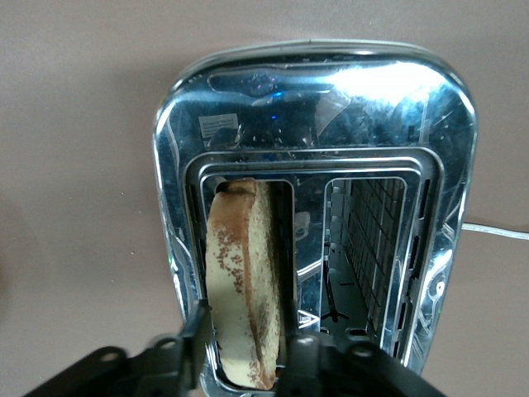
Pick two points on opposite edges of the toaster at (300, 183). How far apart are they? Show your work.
Actual span ≈ 14.8 cm
Endpoints: (153, 150), (462, 220)
Span in pixels = √((462 − 153)² + (220 − 150)²) = 317 px
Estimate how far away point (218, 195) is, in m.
0.144
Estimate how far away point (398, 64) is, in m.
0.122
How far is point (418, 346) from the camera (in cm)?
18.7
